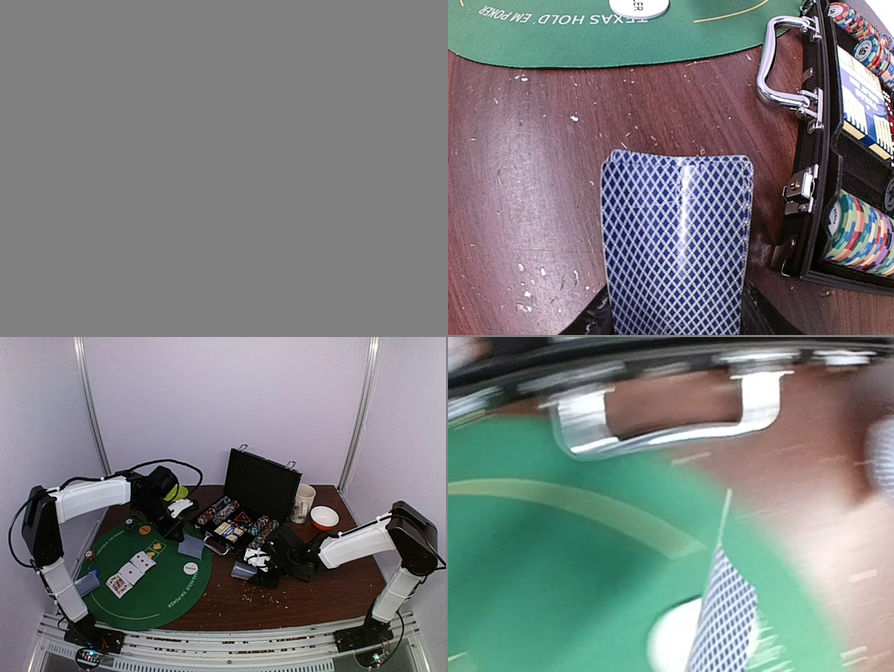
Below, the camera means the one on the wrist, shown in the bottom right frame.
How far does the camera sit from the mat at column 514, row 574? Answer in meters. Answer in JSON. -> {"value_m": 0.19}
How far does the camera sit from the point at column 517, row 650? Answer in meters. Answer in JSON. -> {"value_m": 0.18}
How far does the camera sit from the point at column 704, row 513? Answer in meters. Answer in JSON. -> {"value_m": 0.20}
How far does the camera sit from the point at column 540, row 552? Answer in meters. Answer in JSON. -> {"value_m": 0.19}
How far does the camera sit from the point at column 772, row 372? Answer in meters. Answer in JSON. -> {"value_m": 0.19}
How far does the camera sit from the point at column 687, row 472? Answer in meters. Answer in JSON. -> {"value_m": 0.20}
